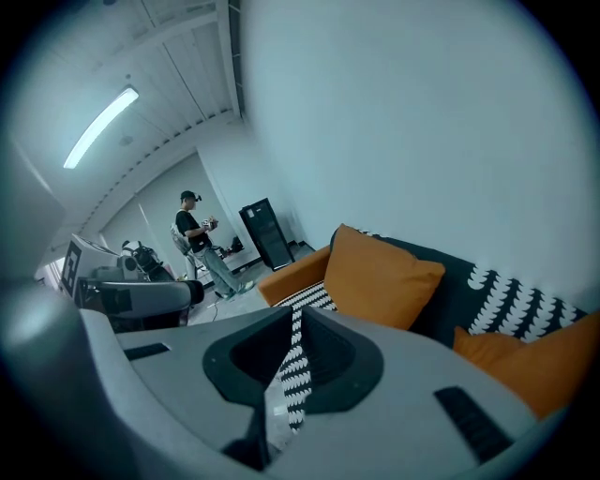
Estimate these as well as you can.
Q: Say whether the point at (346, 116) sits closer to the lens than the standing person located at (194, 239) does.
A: Yes
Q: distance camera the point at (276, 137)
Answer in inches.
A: Approx. 50.5 in
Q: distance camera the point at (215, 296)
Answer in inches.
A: Approx. 83.3 in
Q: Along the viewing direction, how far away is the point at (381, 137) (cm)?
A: Approx. 36.2 cm
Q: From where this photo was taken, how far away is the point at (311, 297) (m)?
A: Approx. 0.805 m
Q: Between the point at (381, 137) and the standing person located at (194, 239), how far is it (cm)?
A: Approx. 212.2 cm
